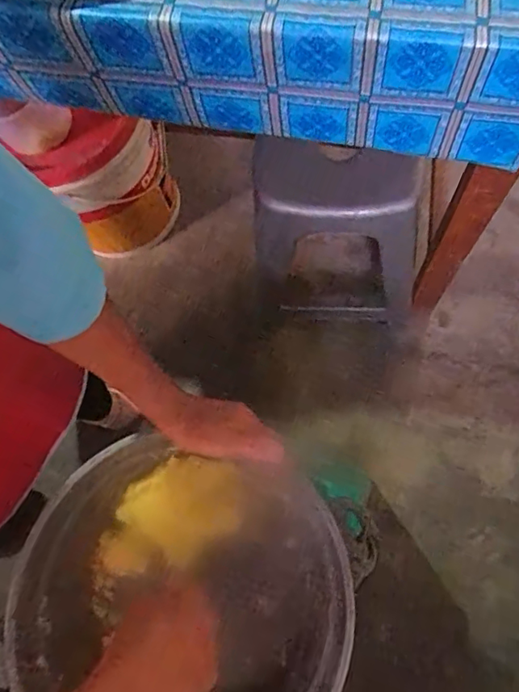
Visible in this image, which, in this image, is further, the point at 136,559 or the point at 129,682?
the point at 136,559

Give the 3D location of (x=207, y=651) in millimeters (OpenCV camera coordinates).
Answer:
(-40, 246, 463)

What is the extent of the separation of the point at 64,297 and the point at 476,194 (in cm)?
53.8

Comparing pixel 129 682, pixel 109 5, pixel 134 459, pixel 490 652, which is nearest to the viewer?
pixel 129 682

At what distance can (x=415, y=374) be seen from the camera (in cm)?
109.0

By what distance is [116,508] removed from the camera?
60.3 centimetres

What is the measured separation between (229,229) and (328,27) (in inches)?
29.57

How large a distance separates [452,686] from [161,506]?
704 millimetres

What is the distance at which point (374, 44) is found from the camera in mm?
438

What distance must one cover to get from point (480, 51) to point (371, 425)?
2.542 feet

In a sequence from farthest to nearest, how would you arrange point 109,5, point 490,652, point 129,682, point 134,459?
1. point 490,652
2. point 134,459
3. point 109,5
4. point 129,682

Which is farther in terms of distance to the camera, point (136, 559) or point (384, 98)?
point (136, 559)

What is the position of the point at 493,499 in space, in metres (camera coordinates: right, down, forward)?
(0.457, 0.293, 1.027)

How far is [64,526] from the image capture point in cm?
57.2

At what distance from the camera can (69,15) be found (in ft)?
1.56

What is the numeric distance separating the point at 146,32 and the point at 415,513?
3.136ft

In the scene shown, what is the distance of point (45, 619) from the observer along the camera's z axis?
1.840ft

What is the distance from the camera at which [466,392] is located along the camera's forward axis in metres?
1.08

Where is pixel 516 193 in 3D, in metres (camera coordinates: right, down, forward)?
(0.624, -0.371, 1.200)

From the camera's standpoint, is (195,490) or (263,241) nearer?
(195,490)

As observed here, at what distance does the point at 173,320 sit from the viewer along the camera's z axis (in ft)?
3.88

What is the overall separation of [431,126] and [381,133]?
5.6 centimetres

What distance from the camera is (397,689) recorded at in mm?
948
